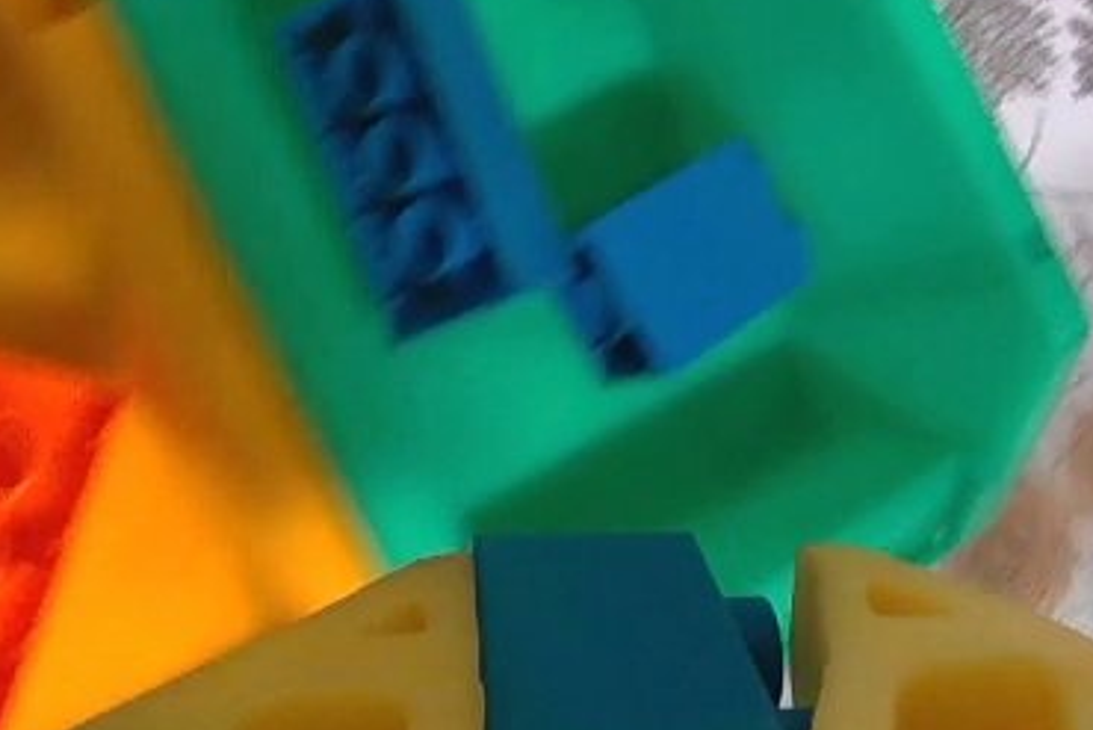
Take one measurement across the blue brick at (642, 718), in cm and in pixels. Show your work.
Physical span ≈ 1.8 cm
Opposite edges: (485, 718), (793, 718)
Span in the image = 793 - 485 = 308 px
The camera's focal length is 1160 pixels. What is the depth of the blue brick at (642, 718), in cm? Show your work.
Distance from the camera = focal length × physical span / span in the image = 1160 × 1.8 / 308 = 6.8 cm
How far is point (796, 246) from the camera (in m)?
0.224
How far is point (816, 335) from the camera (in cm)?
24.5
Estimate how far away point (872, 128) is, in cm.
20.4
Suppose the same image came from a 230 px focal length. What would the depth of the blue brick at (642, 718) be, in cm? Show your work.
Distance from the camera = focal length × physical span / span in the image = 230 × 1.8 / 308 = 1.3 cm
